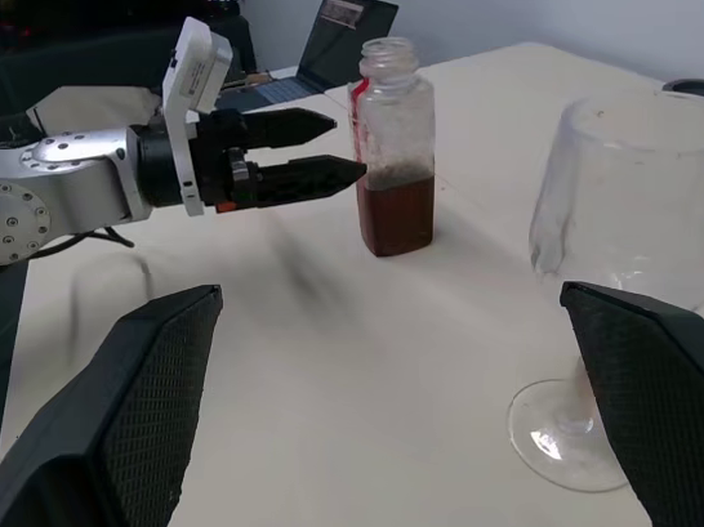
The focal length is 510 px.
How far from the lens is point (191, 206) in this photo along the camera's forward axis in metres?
0.323

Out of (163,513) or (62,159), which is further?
(62,159)

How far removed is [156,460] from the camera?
69 millimetres

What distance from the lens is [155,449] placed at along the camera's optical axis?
0.069m

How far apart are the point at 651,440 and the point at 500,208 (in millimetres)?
382

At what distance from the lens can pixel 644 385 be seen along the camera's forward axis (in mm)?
78

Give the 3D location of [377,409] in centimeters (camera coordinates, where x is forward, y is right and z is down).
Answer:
(29.0, 1.4, 8.3)

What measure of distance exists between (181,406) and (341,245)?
0.341 metres

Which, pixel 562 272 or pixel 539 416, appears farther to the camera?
pixel 539 416

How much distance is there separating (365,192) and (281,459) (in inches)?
7.40

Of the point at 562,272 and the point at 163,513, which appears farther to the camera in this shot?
the point at 562,272

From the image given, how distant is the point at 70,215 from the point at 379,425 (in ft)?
0.720

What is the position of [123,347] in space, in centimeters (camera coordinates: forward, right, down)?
(7.1, -3.2, 1.2)

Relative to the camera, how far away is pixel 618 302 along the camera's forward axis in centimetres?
8.7

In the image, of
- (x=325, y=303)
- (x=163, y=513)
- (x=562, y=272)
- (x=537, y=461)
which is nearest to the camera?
(x=163, y=513)

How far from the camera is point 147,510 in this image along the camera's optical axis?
0.067 meters

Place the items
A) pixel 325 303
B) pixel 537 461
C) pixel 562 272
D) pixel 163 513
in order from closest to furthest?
pixel 163 513 → pixel 562 272 → pixel 537 461 → pixel 325 303

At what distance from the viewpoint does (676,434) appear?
71 mm

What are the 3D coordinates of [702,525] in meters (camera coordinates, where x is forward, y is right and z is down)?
(0.066, 0.045, 0.034)

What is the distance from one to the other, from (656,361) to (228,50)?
0.275 meters

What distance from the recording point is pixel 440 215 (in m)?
0.439

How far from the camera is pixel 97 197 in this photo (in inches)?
11.93

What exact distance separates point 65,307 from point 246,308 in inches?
5.85
